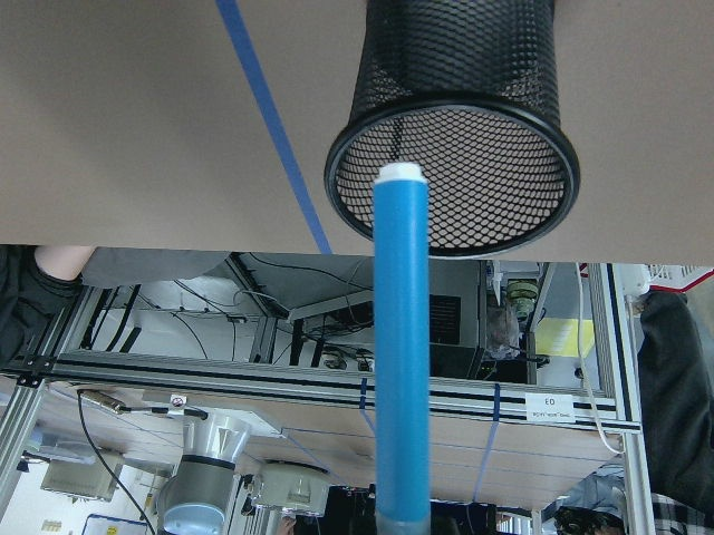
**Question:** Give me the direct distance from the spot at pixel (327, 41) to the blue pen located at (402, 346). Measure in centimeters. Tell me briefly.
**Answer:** About 19.0 cm.

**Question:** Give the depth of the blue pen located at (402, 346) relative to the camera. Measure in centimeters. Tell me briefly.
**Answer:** It's 12.4 cm away.

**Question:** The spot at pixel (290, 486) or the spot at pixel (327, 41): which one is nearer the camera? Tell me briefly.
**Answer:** Should be the spot at pixel (327, 41).

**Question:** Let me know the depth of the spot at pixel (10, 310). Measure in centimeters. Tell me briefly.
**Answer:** Approximately 103.3 cm.

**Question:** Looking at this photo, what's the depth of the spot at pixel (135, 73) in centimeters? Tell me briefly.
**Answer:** 29.3 cm, roughly.

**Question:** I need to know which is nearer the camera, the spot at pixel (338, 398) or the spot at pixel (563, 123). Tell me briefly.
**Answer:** Looks like the spot at pixel (563, 123).

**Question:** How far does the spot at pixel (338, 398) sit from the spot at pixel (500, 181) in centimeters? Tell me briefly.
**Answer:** That's roughly 89.9 cm.

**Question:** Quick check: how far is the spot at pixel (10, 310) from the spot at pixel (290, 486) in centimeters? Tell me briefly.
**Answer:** Best guess: 113.4 cm.

